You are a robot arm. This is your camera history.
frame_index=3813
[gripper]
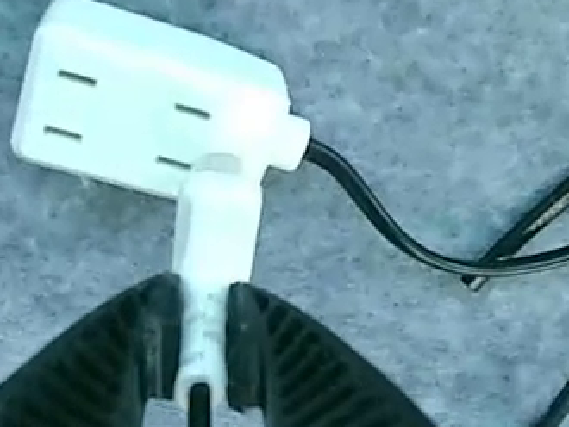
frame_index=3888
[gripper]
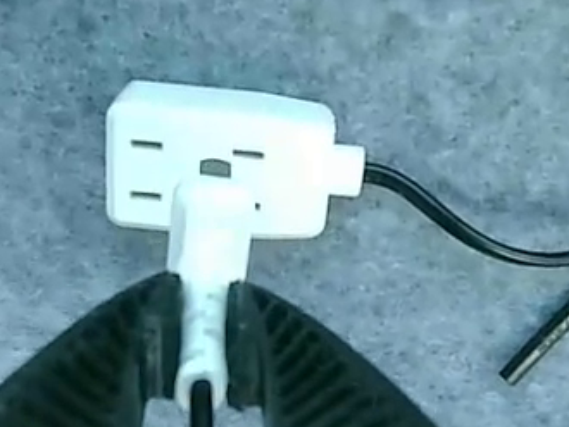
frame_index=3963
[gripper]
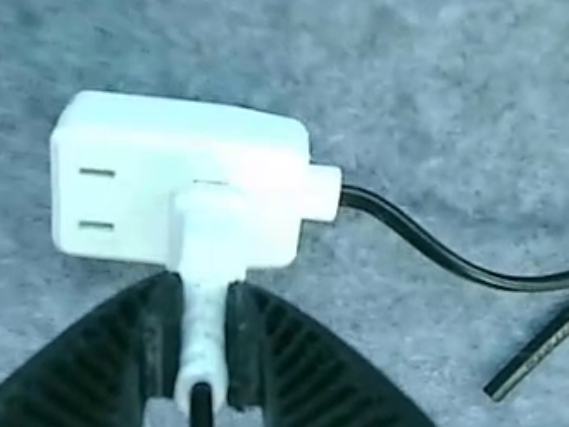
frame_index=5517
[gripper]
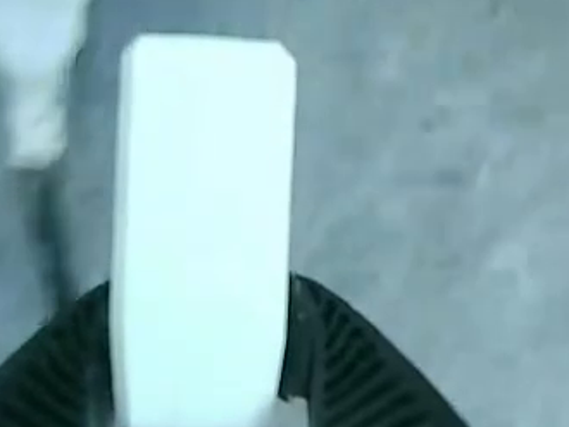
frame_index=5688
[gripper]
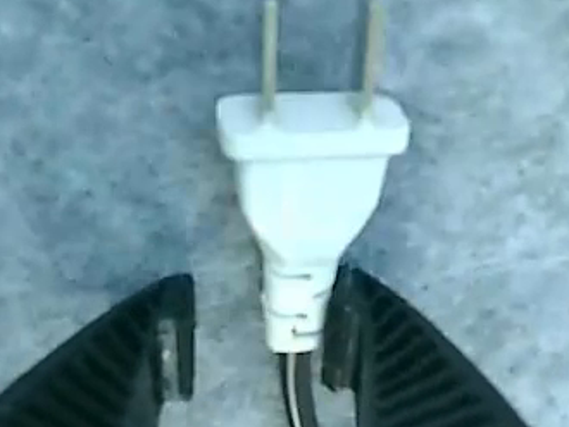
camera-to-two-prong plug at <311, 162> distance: 9.4 cm
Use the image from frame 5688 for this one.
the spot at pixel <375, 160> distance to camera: 9.5 cm
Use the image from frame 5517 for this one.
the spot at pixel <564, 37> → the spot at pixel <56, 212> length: 10.9 cm
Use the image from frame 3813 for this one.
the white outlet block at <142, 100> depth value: 14.1 cm
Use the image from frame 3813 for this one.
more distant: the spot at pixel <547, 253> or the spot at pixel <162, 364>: The spot at pixel <547, 253>
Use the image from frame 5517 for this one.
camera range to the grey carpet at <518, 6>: 15.3 cm
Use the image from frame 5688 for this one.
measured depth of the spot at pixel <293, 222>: 9.8 cm
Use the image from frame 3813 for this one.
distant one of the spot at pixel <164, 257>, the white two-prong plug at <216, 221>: The spot at pixel <164, 257>
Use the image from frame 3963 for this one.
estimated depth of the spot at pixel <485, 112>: 15.9 cm
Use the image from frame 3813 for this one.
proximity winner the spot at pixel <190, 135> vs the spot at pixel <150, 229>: The spot at pixel <190, 135>
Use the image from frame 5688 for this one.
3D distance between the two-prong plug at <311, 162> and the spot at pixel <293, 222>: 0.8 cm
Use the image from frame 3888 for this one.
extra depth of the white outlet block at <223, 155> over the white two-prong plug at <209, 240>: 2.4 cm
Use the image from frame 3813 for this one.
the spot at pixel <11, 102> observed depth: 15.9 cm
